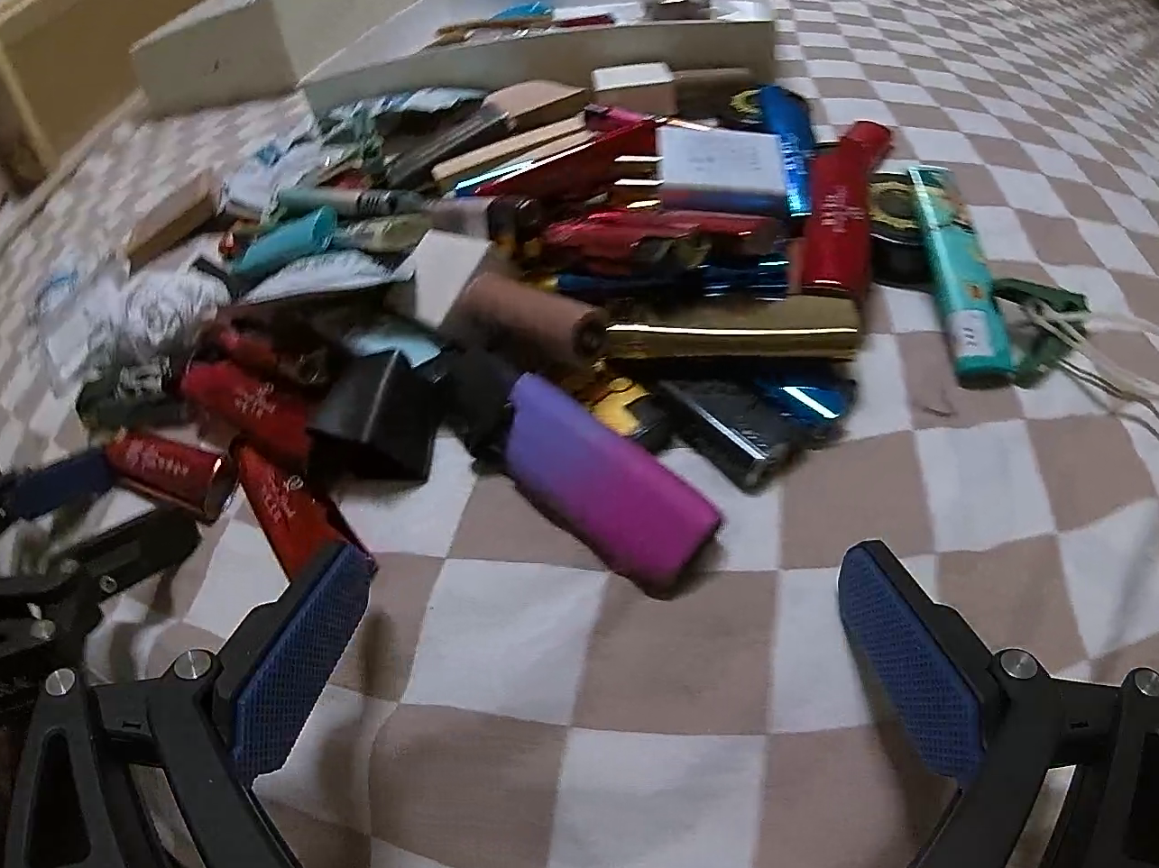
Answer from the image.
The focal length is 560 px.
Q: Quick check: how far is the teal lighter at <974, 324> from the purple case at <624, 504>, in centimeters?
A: 11.9 cm
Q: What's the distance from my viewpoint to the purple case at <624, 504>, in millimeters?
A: 120 mm
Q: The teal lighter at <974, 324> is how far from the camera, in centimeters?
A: 14.2 cm
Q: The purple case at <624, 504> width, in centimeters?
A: 2.4 cm
